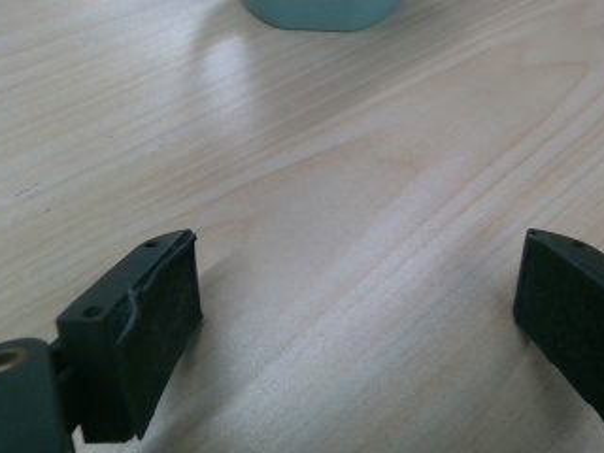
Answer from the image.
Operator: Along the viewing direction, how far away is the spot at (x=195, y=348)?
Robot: 10.2 cm
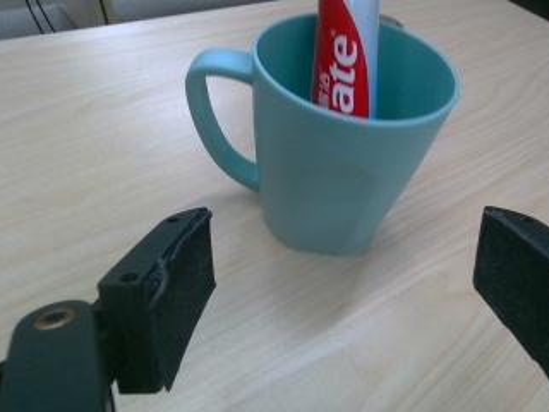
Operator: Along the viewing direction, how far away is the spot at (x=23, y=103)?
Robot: 27.4 cm
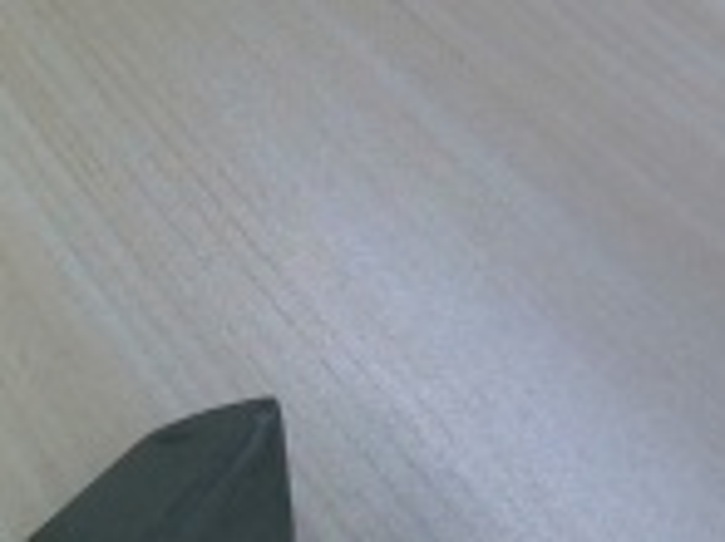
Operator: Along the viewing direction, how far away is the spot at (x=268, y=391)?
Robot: 11.9 cm
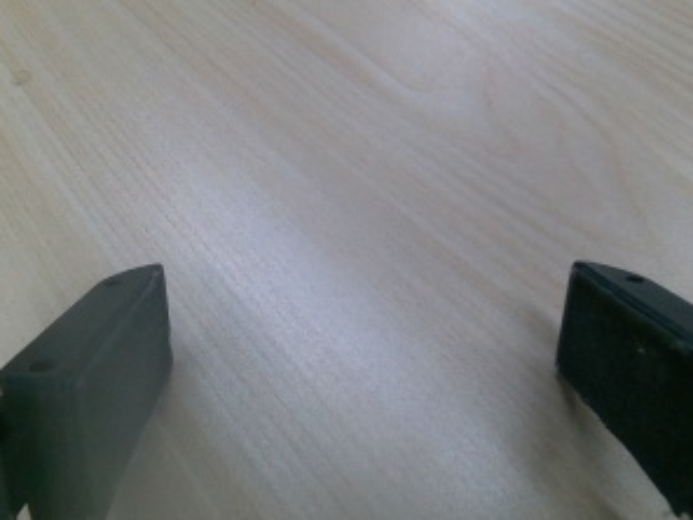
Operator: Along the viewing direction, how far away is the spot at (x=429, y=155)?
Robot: 13.0 cm
